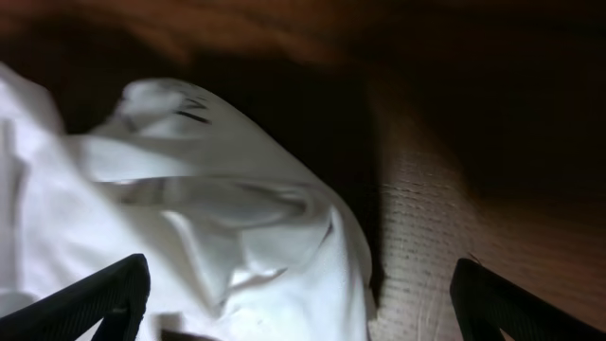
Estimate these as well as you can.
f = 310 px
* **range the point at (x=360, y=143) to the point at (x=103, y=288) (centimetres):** 9.9
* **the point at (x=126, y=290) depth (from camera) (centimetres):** 8.4
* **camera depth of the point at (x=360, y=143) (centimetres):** 12.8
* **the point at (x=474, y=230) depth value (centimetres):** 11.9
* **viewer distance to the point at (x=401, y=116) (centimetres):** 12.0
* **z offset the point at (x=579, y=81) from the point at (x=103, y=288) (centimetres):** 2.3
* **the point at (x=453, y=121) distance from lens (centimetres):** 11.4
